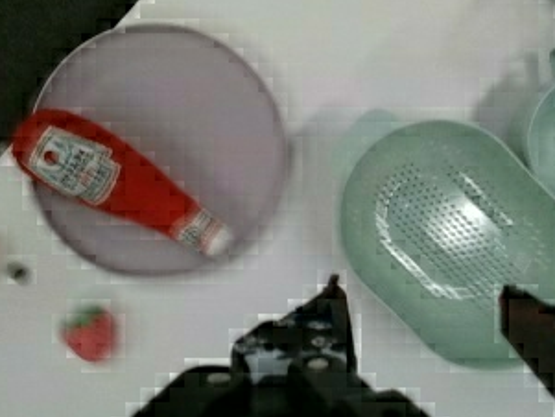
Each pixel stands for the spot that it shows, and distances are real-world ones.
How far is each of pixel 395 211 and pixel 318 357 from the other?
1.475 ft

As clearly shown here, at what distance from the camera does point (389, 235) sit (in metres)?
0.549

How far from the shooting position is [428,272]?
0.547 meters

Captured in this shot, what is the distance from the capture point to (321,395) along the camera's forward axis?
0.097m

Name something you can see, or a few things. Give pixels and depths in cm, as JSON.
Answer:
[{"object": "strainer", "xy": [463, 233], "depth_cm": 54.3}]

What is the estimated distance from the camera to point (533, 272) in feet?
1.749

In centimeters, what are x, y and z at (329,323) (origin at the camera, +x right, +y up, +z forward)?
(1.2, -2.7, 13.2)

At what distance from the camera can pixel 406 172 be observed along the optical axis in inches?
21.36

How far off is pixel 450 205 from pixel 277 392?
0.466 m

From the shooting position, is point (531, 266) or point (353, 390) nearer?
point (353, 390)

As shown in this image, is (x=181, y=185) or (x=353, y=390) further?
(x=181, y=185)

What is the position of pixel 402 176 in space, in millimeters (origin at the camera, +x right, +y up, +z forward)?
(121, 31, 544)

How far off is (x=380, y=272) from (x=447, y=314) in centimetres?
7.6

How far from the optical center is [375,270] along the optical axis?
542 mm

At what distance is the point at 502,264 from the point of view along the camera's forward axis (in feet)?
1.775

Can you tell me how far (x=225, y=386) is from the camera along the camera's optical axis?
4.04 inches

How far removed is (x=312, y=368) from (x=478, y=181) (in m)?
0.462
